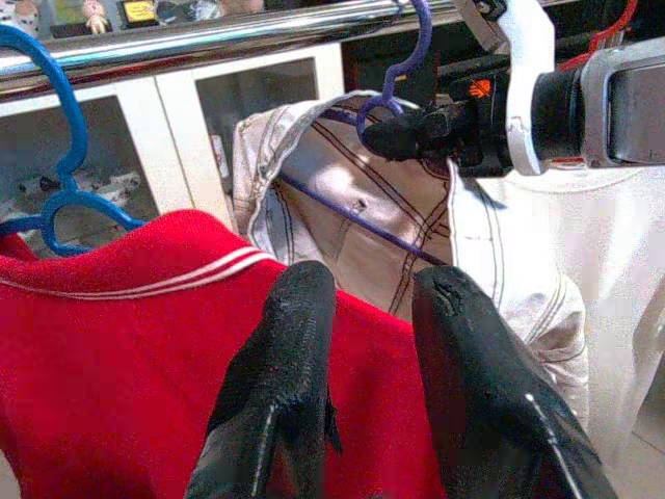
camera depth of the spot at 35,283 = 203 mm
camera depth of the spot at 565,320 = 288 mm
farther from camera (the spot at 303,228 vs the spot at 490,258) = The spot at 303,228
more distant: the spot at 477,399 or the spot at 323,283 = The spot at 323,283
the spot at 335,225 range from camera = 360 mm
